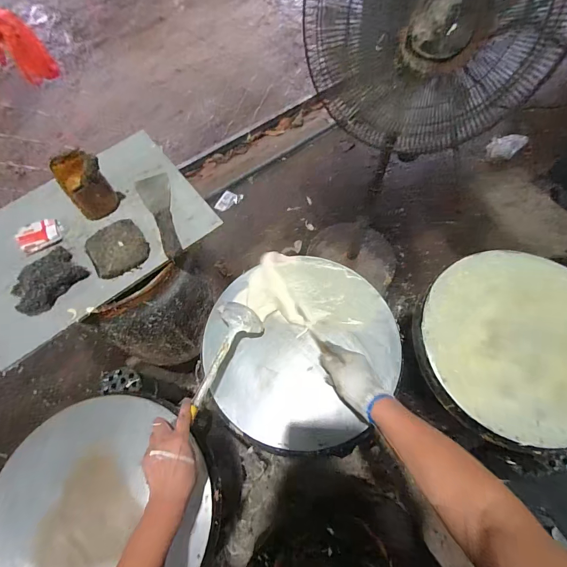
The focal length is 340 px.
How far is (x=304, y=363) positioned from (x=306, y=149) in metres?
1.614

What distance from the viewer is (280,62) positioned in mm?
2119

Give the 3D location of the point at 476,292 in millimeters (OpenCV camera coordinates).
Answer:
(391, 20, 687)

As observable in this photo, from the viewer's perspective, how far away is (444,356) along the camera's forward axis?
2.141 feet

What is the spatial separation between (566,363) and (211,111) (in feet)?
7.235

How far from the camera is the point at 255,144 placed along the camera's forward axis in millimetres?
2091

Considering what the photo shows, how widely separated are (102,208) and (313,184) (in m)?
1.377

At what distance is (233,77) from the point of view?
212.2 cm

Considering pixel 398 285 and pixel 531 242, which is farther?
pixel 531 242

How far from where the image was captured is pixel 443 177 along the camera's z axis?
1838mm

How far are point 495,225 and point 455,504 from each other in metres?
1.869

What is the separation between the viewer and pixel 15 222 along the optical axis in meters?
0.692

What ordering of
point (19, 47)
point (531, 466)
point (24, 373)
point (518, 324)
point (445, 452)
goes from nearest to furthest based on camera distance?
point (445, 452) → point (518, 324) → point (531, 466) → point (19, 47) → point (24, 373)

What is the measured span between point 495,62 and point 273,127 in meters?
1.560

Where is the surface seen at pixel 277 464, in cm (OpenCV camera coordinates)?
(-2.4, 71.7, 130.9)

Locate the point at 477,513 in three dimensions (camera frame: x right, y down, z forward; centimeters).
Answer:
(20.4, 24.2, 34.6)

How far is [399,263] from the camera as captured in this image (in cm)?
163.7

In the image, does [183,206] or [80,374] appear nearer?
[183,206]

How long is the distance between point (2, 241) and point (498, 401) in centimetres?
99.3

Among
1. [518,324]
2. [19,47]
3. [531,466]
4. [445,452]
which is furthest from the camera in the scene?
[19,47]

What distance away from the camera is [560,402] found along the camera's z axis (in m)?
0.623

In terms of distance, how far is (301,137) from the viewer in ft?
6.752

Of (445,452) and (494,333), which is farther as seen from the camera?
(494,333)
